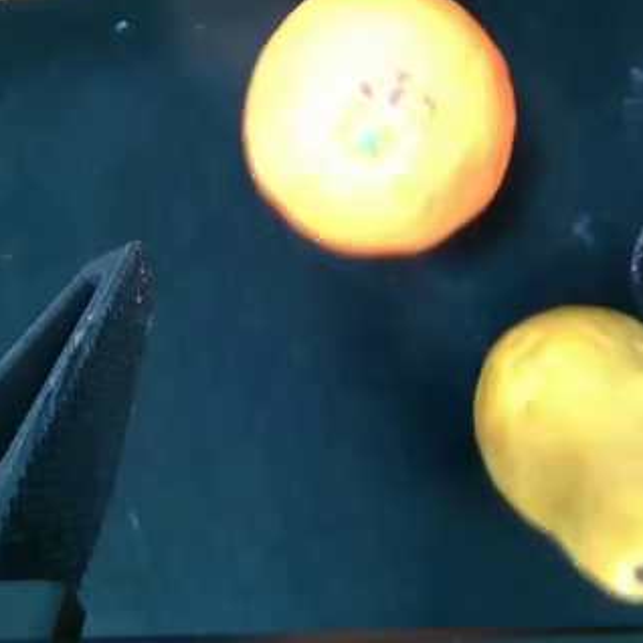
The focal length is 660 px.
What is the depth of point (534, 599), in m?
0.257
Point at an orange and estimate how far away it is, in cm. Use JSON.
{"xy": [381, 89], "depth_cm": 14.7}
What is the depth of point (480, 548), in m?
0.253
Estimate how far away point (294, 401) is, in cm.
24.3
